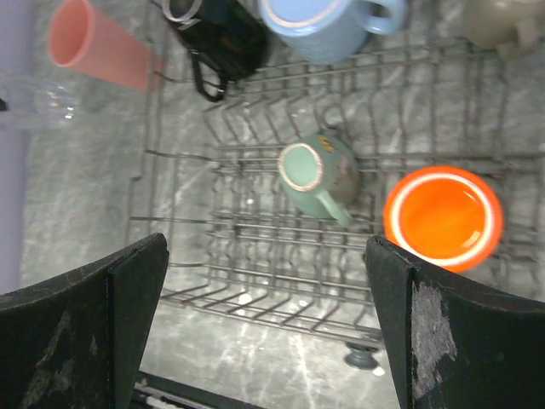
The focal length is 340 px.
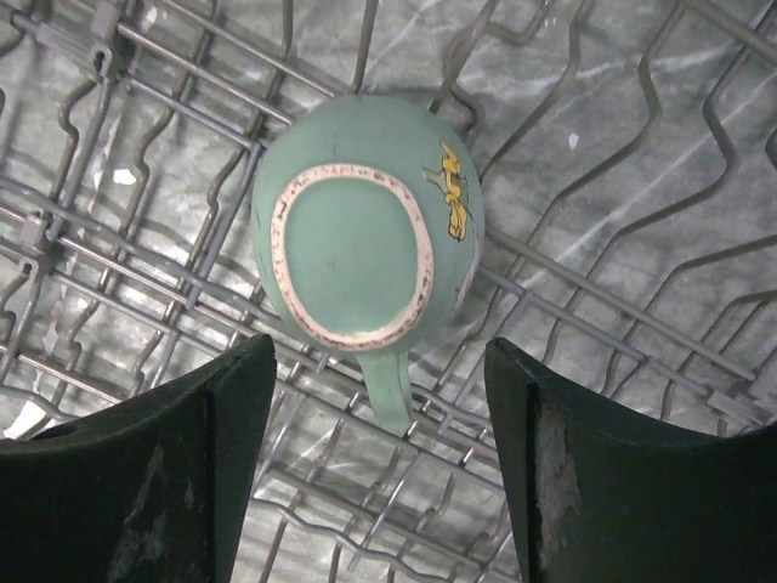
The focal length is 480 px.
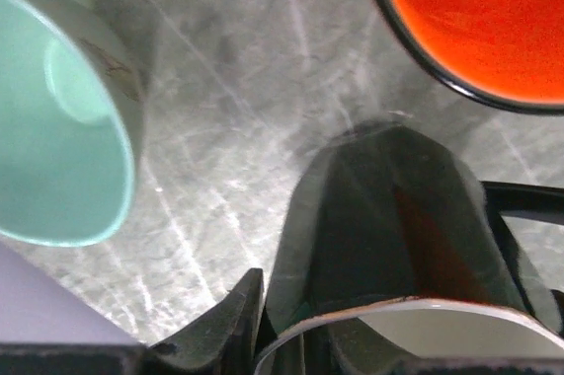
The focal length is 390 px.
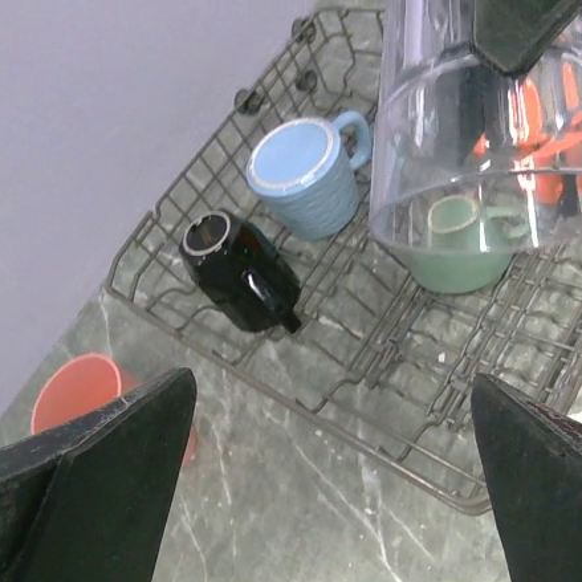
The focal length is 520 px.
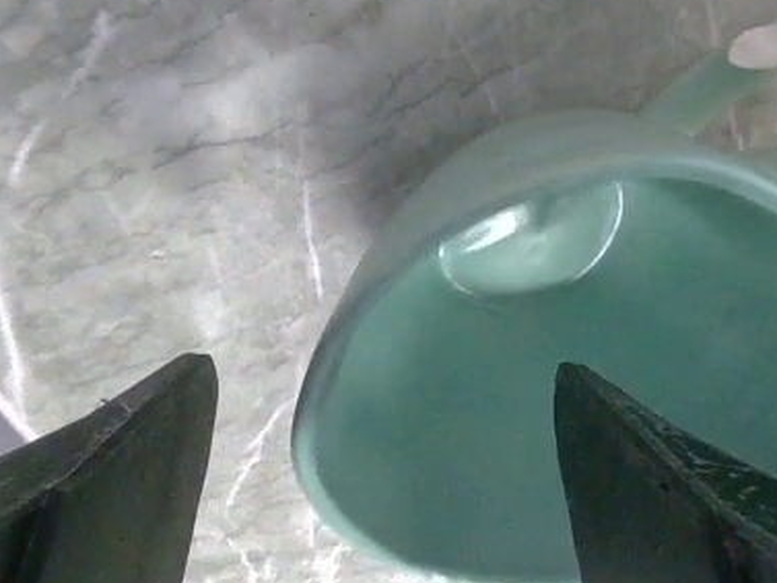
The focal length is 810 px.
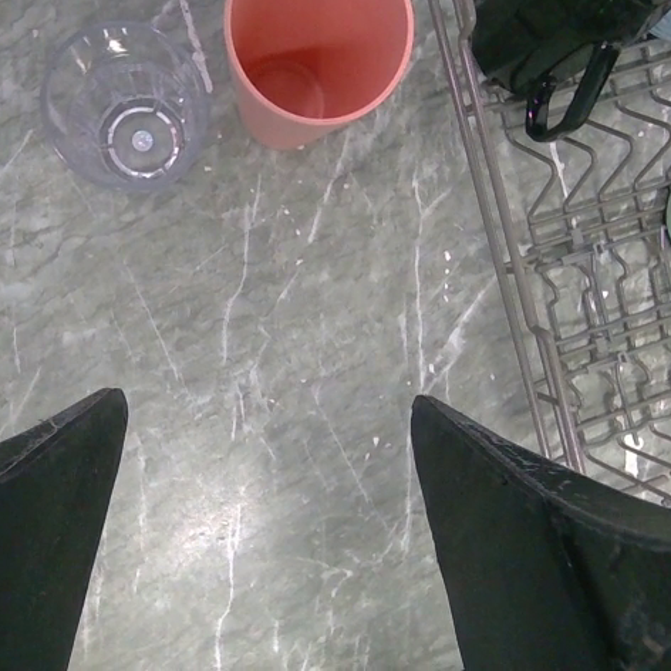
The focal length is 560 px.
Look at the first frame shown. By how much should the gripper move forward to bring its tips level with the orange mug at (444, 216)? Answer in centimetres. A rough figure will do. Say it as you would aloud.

Seven centimetres

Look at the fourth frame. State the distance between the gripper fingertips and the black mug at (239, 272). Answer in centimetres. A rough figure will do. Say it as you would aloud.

Thirty-three centimetres

